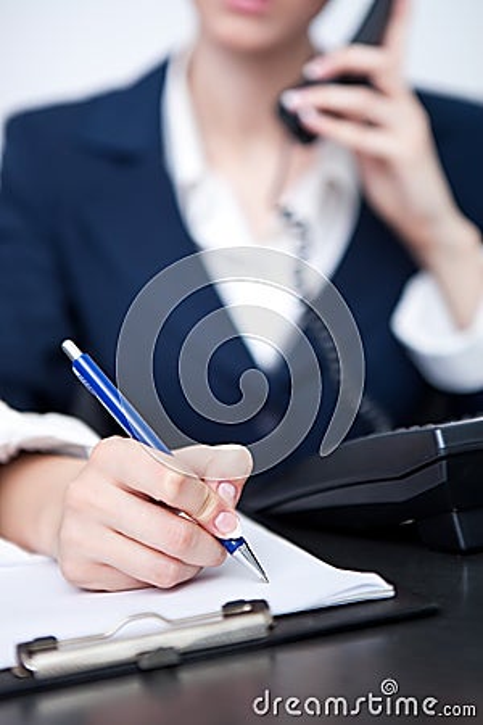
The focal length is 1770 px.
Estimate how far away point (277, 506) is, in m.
0.99
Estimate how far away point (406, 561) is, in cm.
87.0
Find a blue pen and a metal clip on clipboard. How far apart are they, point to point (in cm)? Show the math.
Blue pen: pixel (140, 430), depth ≈ 77.8 cm
Metal clip on clipboard: pixel (144, 645), depth ≈ 72.6 cm
Difference in the image plane ≈ 8.6 cm
Depth difference = 77.8 - 72.6 = 5.2 cm
Straight-line distance = √(difference in the image plane² + depth difference²) = √(8.6² + 5.2²) = 10.0 cm
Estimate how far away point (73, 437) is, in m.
0.97
